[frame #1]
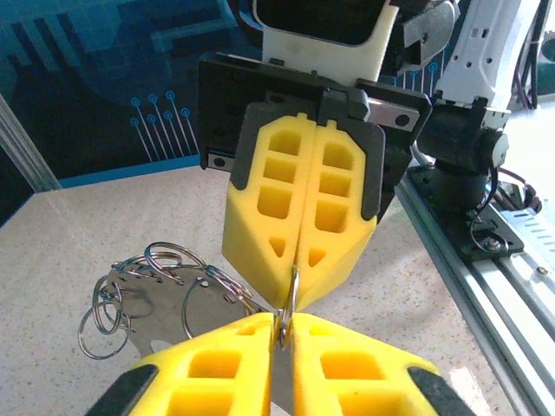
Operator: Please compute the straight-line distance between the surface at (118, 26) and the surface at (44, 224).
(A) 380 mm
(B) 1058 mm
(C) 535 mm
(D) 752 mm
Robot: (A) 380 mm
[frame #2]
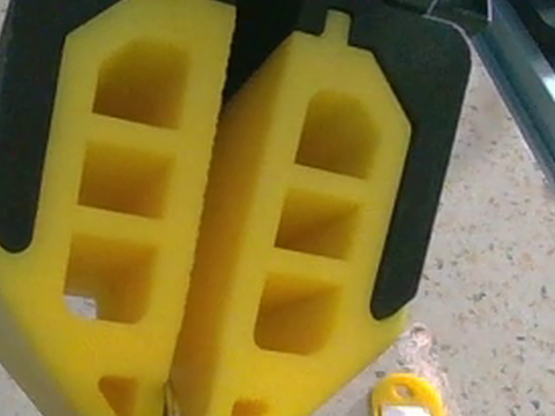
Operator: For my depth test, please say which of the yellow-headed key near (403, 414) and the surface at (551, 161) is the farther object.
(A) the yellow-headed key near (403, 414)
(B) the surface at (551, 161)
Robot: (B) the surface at (551, 161)
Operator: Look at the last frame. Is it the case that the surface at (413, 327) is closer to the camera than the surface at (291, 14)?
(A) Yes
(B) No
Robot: (B) No
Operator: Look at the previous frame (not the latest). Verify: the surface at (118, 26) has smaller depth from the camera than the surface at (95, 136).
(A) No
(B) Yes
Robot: (B) Yes
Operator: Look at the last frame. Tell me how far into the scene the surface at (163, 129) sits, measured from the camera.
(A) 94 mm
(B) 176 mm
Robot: (A) 94 mm
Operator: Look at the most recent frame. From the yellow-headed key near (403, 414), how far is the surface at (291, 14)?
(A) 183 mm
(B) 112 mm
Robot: (A) 183 mm
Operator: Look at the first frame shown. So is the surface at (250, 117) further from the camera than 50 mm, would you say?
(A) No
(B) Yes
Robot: (B) Yes
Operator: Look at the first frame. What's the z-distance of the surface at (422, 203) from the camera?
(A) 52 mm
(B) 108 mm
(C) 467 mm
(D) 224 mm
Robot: (C) 467 mm
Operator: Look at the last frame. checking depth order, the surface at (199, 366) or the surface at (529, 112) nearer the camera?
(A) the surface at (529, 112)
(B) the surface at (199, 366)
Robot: (B) the surface at (199, 366)
